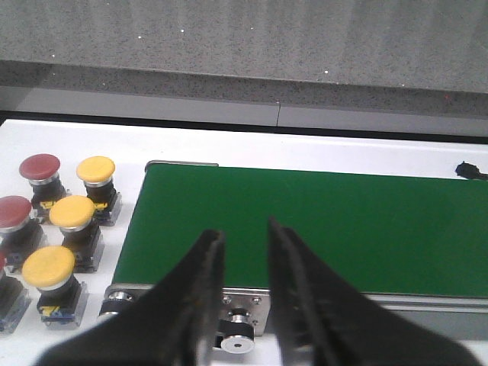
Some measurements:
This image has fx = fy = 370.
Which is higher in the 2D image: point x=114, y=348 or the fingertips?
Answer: the fingertips
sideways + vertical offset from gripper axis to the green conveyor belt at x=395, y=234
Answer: right 14.7cm; down 11.4cm
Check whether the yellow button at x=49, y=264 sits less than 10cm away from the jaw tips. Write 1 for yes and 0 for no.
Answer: 0
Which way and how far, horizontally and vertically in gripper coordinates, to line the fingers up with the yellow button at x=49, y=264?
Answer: left 15.5cm; down 11.0cm
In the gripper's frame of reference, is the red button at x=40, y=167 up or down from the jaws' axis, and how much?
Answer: down 6.6cm
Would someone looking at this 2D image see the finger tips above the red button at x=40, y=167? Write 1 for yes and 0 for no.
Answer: 0
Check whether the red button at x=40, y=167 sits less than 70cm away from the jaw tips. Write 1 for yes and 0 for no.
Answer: 1
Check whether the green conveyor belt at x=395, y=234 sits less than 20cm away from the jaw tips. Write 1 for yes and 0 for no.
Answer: 0
